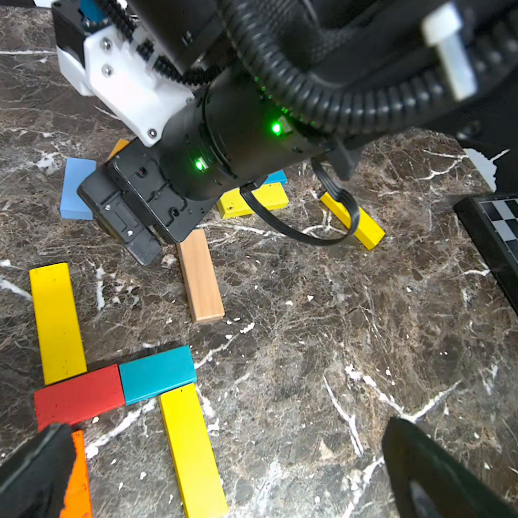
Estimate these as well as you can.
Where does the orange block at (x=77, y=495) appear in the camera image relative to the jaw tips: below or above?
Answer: below
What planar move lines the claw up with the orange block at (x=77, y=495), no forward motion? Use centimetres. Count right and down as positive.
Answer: -10.0, 14.9
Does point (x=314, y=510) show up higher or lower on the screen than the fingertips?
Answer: lower
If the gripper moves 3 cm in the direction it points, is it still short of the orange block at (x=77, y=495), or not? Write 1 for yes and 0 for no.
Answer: 1
